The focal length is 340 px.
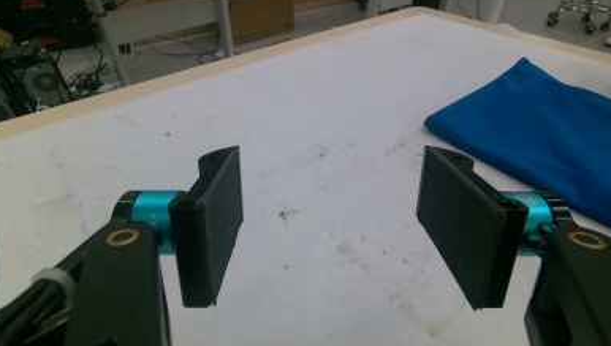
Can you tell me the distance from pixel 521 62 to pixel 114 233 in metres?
0.449

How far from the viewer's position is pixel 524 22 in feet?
7.905

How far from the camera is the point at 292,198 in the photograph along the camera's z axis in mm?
264

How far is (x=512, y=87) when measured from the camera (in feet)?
1.215

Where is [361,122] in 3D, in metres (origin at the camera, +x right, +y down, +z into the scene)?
(0.056, -0.051, 0.344)

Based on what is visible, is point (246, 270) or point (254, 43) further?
point (254, 43)

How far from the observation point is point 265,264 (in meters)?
0.219

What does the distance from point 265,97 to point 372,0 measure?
1.955m

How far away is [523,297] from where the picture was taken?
202 mm

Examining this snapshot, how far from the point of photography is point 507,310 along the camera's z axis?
0.643ft

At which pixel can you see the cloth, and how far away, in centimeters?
[551, 141], 31.1 centimeters

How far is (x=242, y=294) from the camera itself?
20.3 centimetres

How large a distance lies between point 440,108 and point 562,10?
10.013 feet

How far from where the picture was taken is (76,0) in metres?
2.048

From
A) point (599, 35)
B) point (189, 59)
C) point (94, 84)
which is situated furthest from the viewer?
point (599, 35)

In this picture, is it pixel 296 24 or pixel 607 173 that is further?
pixel 296 24

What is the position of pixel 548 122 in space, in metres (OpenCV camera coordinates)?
(0.233, -0.049, 0.330)

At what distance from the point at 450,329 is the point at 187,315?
146mm
